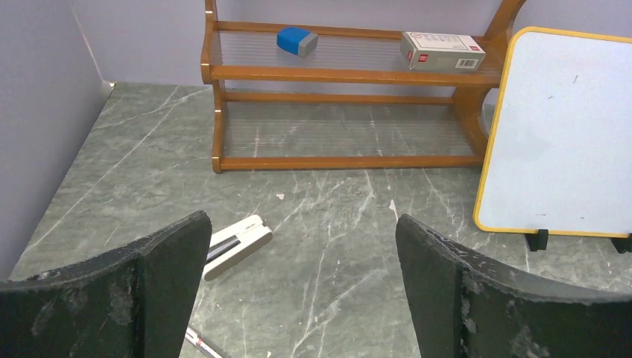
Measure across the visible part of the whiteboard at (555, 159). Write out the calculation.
Physical size ≈ 28.6 cm
Opposite edges: (552, 234), (562, 30)
Apparent size = sqrt((562 - 552)^2 + (234 - 30)^2) = 204 px
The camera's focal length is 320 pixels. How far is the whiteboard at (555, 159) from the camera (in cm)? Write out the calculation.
Depth = focal length * physical size / apparent size = 320 * 28.6 / 204 = 44.9 cm
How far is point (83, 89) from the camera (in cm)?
56.5
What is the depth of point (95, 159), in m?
0.504
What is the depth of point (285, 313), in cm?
39.2
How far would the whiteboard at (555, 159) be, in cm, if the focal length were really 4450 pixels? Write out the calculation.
Depth = focal length * physical size / apparent size = 4450 * 28.6 / 204 = 623.9 cm
